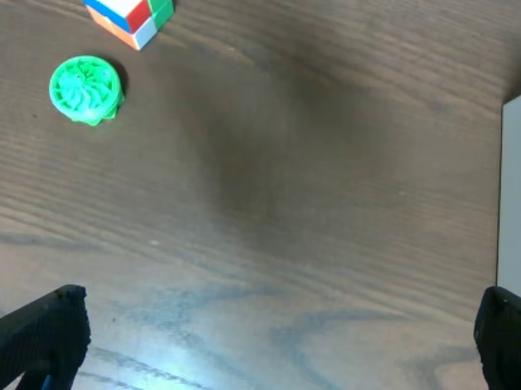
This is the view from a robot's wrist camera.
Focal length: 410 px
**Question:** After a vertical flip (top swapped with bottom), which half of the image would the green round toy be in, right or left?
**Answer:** left

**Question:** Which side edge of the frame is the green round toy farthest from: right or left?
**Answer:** right

